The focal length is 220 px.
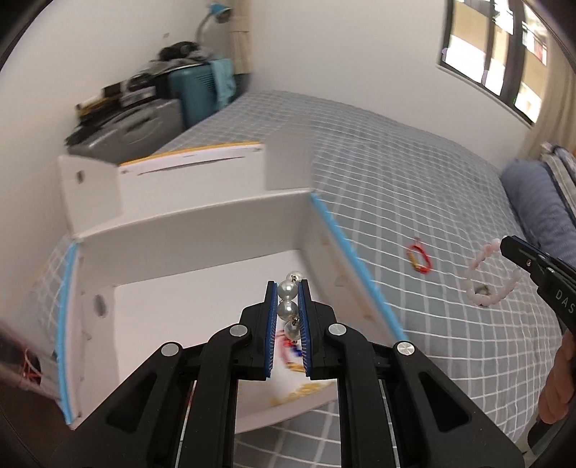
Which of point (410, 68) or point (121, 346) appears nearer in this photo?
point (121, 346)

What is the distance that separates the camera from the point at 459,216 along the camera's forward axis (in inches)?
20.94

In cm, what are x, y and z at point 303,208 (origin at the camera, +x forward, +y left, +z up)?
(30.6, -2.3, 4.0)

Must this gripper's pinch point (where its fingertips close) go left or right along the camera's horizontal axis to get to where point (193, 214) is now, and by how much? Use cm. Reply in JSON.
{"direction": "left", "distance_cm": 11.2}

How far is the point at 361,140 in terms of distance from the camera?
779mm

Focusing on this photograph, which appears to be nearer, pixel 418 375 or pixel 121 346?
pixel 418 375

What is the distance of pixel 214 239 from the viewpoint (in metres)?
0.289

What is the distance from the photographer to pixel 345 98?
3.126 feet

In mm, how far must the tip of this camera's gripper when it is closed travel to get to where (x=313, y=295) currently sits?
202

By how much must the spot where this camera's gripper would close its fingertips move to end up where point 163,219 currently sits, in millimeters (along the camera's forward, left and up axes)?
(104, 147, 55)

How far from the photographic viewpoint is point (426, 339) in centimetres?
27.2

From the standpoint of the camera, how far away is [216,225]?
0.273 meters

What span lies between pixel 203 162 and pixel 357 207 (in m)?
0.359

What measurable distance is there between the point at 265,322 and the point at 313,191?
232 mm

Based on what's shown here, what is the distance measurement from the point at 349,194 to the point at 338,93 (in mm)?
768

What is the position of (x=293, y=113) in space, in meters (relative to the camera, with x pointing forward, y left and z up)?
(0.873, -0.028, 0.547)

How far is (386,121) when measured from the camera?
2.965 ft

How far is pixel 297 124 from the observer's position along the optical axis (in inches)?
32.41

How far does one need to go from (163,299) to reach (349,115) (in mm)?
1004

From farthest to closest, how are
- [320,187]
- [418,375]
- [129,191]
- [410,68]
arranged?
[410,68] → [320,187] → [129,191] → [418,375]

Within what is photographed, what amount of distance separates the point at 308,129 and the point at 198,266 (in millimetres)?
716

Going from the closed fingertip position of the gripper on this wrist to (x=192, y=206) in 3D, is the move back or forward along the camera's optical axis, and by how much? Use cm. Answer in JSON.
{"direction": "forward", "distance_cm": 11.4}

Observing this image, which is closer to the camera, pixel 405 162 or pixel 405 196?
pixel 405 196

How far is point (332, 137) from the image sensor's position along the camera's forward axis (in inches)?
30.42

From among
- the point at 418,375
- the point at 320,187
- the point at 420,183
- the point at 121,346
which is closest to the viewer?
the point at 418,375

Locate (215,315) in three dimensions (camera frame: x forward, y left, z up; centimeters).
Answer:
(28.1, 9.9, -10.9)

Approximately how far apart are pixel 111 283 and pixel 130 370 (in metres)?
0.143
